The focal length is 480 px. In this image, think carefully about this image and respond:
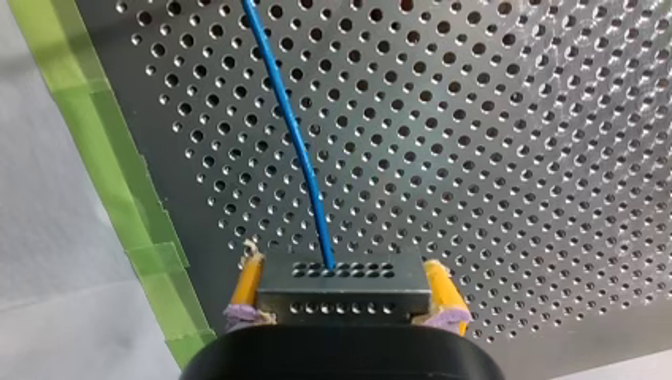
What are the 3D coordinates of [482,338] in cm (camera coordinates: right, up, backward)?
(12.2, -11.4, -40.4)

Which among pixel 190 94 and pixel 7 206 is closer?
pixel 190 94

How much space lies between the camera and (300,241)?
361 millimetres

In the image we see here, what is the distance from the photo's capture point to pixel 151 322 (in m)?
0.388

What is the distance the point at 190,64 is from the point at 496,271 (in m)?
0.270

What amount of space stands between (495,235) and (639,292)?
0.458 ft

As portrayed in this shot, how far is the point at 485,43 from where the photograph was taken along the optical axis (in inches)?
11.93

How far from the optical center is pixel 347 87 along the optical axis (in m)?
0.312

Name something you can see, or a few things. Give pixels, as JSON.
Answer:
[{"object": "blue cable", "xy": [297, 143]}, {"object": "black connector block", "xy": [341, 287]}]

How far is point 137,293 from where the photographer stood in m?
0.376

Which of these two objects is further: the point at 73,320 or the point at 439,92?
the point at 73,320

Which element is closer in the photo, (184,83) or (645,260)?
(184,83)

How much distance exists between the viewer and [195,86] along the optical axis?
0.307m

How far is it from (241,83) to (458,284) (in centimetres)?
22.5

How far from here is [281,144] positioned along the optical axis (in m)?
0.326

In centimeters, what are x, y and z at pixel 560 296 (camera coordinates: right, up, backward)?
(18.0, -7.6, -38.9)

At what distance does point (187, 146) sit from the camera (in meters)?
0.324

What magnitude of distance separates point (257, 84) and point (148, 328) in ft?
0.728
